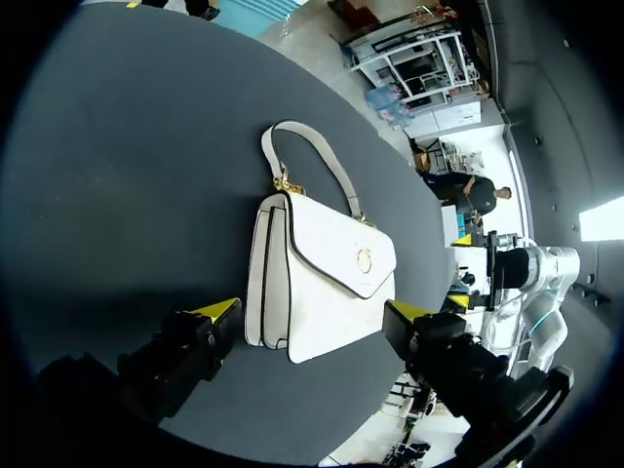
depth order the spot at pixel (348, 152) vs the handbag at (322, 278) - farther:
spot at pixel (348, 152)
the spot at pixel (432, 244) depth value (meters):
0.848
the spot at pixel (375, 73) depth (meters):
2.593
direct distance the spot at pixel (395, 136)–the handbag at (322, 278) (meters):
4.283
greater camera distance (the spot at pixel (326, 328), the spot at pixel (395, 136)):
spot at pixel (395, 136)
